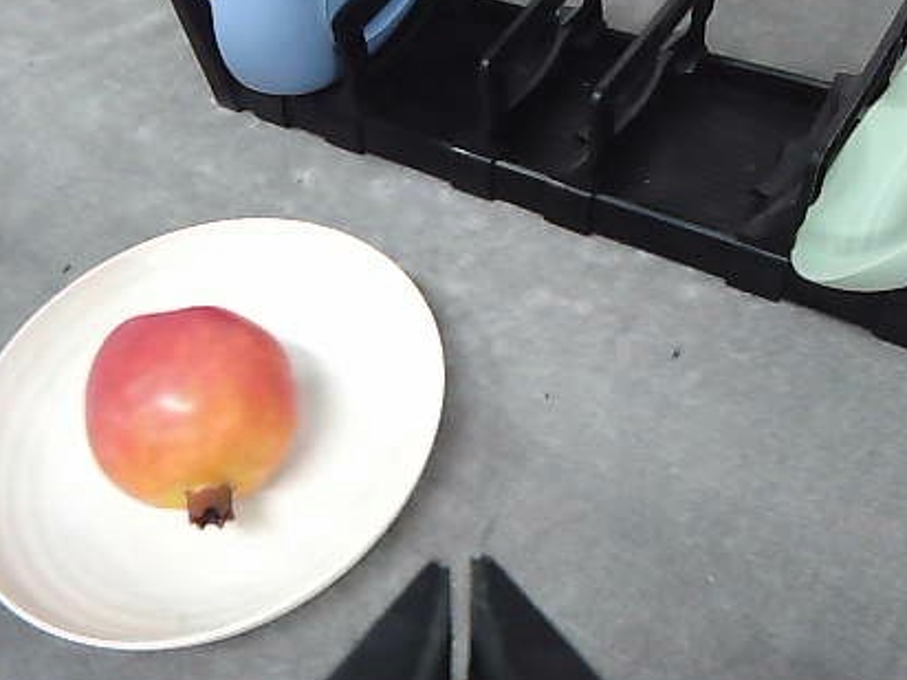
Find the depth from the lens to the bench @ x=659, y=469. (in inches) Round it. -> around 15 in
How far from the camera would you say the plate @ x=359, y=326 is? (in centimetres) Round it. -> around 43 cm
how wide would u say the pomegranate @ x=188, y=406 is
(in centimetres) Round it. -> around 8 cm
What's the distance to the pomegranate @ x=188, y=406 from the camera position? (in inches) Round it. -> around 13 in
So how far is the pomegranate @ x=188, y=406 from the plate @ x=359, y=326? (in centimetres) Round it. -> around 11 cm
